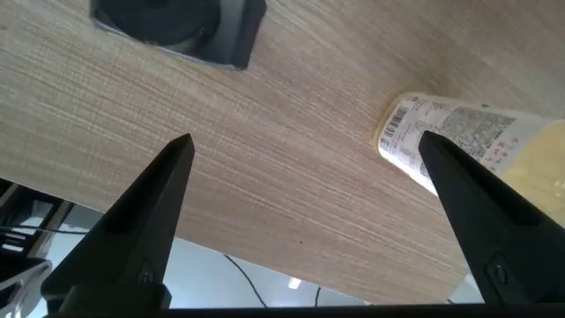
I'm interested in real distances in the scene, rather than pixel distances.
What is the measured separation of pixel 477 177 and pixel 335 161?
15.9cm

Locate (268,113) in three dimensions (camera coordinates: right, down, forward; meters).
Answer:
(-0.011, -0.035, 0.230)

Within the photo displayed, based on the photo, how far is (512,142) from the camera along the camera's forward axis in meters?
0.131

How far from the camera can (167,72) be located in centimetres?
20.9

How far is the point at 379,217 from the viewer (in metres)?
0.280

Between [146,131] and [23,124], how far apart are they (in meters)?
0.084

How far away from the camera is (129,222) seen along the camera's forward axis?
7.8 cm

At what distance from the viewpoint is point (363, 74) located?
0.232 meters

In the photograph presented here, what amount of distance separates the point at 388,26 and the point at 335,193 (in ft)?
0.477

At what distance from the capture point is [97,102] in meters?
0.208

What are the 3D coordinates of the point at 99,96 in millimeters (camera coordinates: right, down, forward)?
(-132, -44, 207)

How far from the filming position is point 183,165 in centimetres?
11.0

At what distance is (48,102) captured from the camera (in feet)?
0.667

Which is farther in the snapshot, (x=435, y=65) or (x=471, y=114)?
(x=435, y=65)

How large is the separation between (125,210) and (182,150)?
0.111ft

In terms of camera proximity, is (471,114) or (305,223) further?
(305,223)

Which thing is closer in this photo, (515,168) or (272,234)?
(515,168)

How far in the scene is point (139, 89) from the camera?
0.210 meters

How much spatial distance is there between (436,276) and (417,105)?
0.712ft

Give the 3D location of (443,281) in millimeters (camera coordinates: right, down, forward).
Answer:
(182, 140, 323)

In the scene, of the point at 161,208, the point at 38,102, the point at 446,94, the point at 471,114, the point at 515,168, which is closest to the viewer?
the point at 161,208

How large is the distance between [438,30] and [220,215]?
0.237 m

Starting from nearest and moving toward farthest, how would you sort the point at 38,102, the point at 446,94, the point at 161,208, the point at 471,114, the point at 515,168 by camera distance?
the point at 161,208
the point at 515,168
the point at 471,114
the point at 38,102
the point at 446,94
